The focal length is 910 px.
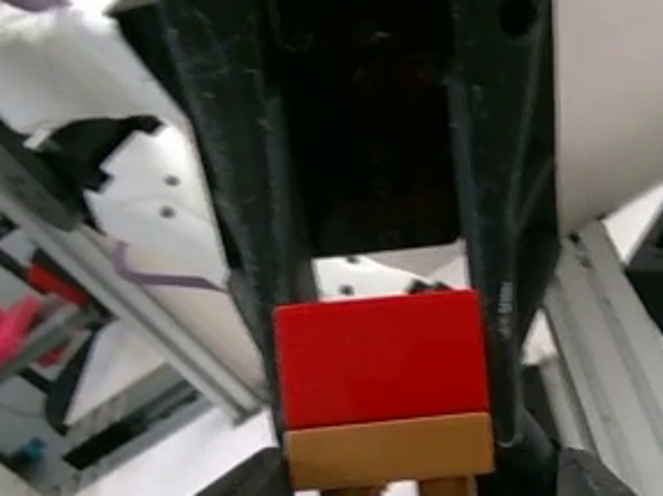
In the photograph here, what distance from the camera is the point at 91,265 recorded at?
796 millimetres

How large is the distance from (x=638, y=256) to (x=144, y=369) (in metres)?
0.79

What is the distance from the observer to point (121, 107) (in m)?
0.44

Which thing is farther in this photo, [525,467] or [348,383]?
[525,467]

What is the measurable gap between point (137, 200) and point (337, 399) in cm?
40.9

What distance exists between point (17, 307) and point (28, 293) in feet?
0.11

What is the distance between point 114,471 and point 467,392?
893mm

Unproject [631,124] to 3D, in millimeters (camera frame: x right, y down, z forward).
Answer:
(254, -106, 760)

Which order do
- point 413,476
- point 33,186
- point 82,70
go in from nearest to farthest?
point 413,476 < point 82,70 < point 33,186

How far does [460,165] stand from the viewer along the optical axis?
0.583ft

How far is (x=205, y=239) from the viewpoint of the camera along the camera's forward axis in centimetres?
52.8

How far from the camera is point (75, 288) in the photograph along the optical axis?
4.599ft

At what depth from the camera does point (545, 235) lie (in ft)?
0.70

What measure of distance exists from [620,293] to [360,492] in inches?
22.84

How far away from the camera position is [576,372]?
644mm

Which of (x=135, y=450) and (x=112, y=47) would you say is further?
(x=135, y=450)

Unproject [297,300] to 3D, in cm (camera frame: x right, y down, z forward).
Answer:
(-0.6, 1.0, 17.8)

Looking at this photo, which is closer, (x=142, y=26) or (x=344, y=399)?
(x=344, y=399)

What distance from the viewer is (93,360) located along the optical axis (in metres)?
1.27

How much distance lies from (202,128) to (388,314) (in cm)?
6.4

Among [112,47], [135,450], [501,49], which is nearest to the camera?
[501,49]

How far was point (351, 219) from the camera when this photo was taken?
0.23 meters

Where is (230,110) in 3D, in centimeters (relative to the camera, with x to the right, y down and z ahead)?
(-1.9, -2.6, 18.4)
